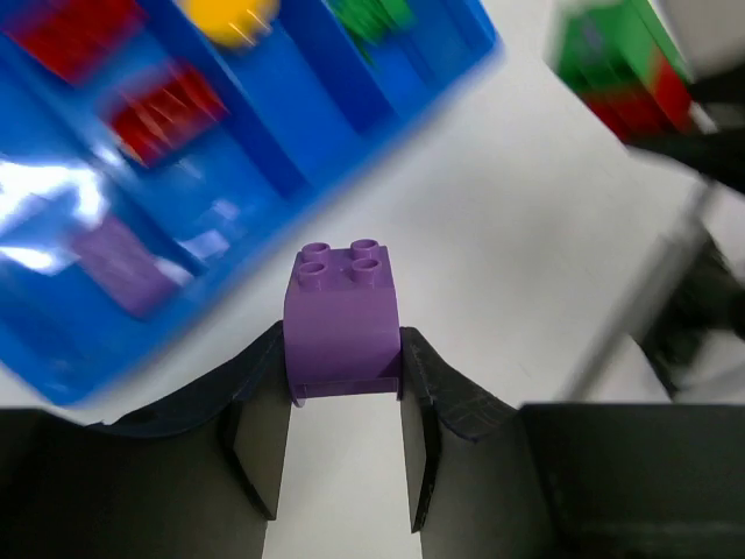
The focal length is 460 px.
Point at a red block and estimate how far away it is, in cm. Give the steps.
Pixel: (156, 121)
Edges: (121, 142), (210, 87)
Size in the image = √((210 - 121)² + (142 - 87)²) = 105 px
Actual size ≈ 6.1 cm
Depth = focal length × actual size / size in the image = 460 × 6.1 / 105 = 26.7 cm
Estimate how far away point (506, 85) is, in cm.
43.7
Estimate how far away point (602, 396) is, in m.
0.496
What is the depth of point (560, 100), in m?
0.472
